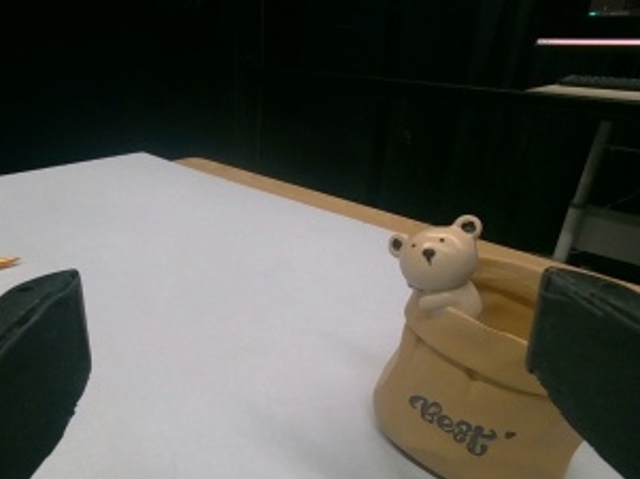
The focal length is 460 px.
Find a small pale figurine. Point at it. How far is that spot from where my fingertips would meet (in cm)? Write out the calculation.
Where the fingertips would meet: at (301, 282), depth ≈ 11.2 cm
Small pale figurine: at (436, 252), depth ≈ 16.7 cm
Forward = object depth − fingertip depth = 16.7 − 11.2 = 5.5 cm
Right of the fingertips ≈ 5.3 cm
Down from the fingertips ≈ -0.8 cm
Distance = √(forward² + right² + down²) = √(5.5² + 5.3² + (-0.8)²) = 7.7 cm
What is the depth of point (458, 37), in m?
1.825
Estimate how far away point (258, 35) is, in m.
1.464
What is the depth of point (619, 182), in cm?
160.8
